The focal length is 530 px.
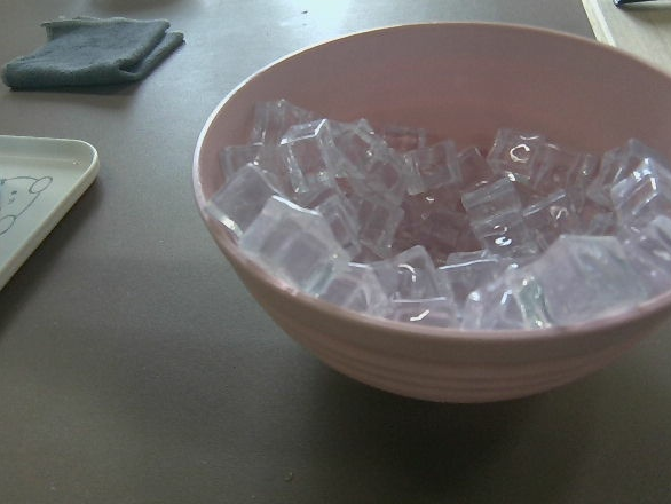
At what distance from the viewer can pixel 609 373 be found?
23.3 cm

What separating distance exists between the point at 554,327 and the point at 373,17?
46.6cm

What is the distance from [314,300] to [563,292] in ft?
0.232

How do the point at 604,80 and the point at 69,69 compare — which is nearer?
the point at 604,80

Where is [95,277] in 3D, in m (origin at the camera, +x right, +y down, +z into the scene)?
(-0.134, 0.014, 0.297)

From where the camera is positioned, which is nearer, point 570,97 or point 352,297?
point 352,297

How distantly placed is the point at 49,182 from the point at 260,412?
235 millimetres

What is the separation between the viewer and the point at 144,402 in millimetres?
239

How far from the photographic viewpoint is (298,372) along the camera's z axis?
244 mm

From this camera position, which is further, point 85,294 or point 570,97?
point 85,294

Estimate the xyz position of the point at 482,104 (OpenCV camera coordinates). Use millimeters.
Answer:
(77, -77, 279)

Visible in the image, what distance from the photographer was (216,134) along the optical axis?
0.218 meters

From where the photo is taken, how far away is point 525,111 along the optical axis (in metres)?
0.271

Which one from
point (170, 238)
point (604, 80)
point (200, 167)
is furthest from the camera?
point (170, 238)

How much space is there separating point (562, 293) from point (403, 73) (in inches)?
6.58

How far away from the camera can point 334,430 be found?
223 millimetres

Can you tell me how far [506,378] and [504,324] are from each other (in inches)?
0.59

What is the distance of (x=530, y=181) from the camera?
0.248 m

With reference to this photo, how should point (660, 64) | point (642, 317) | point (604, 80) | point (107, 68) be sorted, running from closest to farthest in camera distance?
point (642, 317) < point (604, 80) < point (660, 64) < point (107, 68)

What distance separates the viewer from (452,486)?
203 millimetres

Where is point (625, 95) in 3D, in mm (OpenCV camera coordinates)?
(126, -68, 234)

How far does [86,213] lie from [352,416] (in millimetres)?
221

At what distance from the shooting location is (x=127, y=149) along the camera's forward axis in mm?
387
